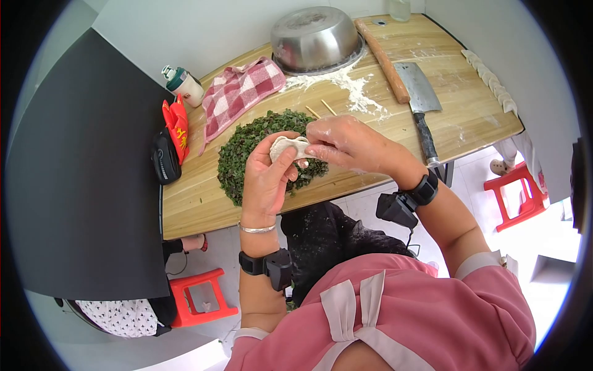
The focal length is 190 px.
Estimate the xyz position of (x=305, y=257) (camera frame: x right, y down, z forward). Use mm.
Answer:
(25, 180, 457)

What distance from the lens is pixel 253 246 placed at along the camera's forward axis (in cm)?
28.3

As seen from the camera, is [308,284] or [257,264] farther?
[308,284]

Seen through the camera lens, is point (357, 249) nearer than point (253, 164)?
No

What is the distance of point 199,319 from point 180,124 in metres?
1.009

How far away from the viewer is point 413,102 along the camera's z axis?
32.6 centimetres

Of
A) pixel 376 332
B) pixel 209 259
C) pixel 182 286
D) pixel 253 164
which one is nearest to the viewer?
pixel 376 332

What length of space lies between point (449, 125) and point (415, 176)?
8.59 inches

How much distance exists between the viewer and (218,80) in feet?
1.770

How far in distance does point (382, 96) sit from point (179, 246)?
126.0cm

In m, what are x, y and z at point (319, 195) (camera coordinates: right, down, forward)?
(0.045, 0.018, 0.352)

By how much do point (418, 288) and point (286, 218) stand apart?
15.44 inches

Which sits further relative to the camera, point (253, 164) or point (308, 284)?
point (308, 284)

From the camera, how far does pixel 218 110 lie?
0.475m

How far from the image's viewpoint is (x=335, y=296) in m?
0.253

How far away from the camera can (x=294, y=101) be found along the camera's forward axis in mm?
431

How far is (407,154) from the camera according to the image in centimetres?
22.2

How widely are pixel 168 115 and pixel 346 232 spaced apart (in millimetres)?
600

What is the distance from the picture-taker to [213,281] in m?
1.004

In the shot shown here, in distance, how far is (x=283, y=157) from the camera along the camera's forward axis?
251 mm

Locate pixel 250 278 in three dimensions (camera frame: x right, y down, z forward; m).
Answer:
(-0.076, 0.155, 0.286)

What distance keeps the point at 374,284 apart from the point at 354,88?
1.305 feet

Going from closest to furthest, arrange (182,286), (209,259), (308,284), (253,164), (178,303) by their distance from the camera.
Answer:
1. (253,164)
2. (308,284)
3. (178,303)
4. (182,286)
5. (209,259)
